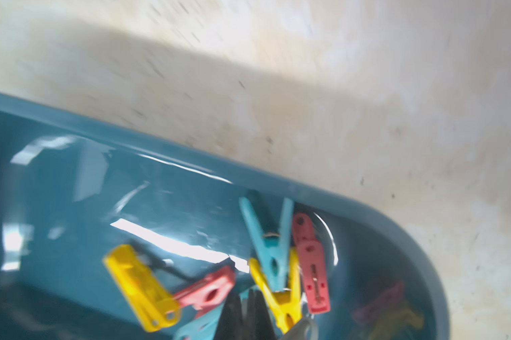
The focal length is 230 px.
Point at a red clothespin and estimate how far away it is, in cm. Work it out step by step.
Location: (308, 245)
Edges: (299, 265), (324, 260)
Size in the image = sqrt((324 - 299)^2 + (265 - 260)^2) = 25 px
Real size: about 1.5 cm
Distance = focal length * real size / size in the image = 230 * 1.5 / 25 = 13.8 cm
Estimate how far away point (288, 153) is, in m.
0.136
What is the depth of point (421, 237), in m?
0.137
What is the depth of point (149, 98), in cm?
13.8
